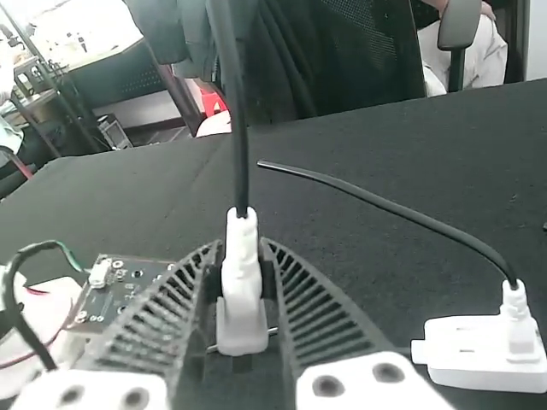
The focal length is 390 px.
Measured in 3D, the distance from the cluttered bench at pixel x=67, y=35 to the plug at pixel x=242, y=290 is 2.559 metres.
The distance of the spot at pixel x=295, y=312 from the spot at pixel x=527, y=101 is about 0.361 metres.
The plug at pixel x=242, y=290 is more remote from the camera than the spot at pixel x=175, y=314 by 0.021 metres.
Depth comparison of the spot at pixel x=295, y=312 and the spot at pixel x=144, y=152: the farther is the spot at pixel x=144, y=152.
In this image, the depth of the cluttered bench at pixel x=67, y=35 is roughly 2.206 metres.
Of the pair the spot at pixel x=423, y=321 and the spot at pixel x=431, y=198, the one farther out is the spot at pixel x=431, y=198.
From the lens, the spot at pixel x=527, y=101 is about 0.351 metres away.
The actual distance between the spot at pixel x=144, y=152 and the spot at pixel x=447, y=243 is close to 0.493 metres.
